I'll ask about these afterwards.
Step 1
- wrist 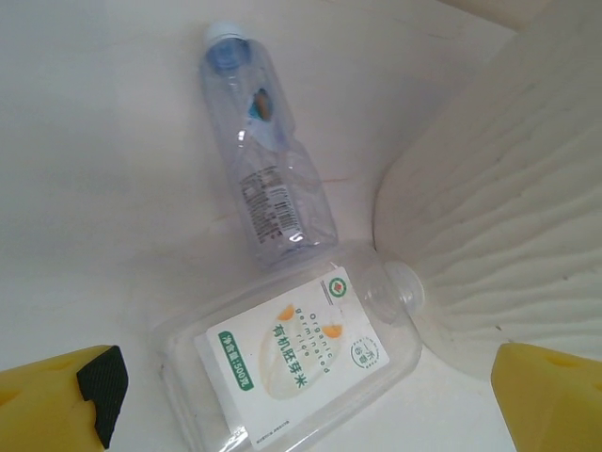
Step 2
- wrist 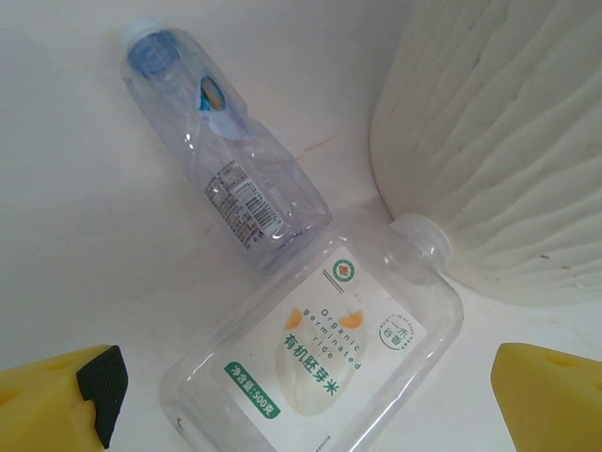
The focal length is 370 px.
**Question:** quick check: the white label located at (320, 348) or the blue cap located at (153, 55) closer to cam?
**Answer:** The white label.

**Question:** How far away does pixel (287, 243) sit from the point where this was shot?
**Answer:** Approx. 7.5 inches.

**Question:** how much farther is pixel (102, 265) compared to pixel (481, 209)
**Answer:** Approx. 1.7 inches.

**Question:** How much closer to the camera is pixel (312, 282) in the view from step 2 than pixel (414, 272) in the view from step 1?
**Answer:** 2.7 inches.

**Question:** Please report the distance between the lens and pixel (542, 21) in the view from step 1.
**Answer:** Approx. 6.6 inches.

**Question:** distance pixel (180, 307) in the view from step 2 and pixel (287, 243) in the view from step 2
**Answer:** Approx. 3.1 inches.

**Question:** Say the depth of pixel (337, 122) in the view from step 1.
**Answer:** Approx. 12.8 inches.

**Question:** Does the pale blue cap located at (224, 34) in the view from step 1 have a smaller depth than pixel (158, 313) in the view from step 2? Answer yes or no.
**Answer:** No.

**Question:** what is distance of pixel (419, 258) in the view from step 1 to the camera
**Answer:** Approx. 9.5 inches.

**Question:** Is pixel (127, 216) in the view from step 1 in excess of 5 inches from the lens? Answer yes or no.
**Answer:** Yes.

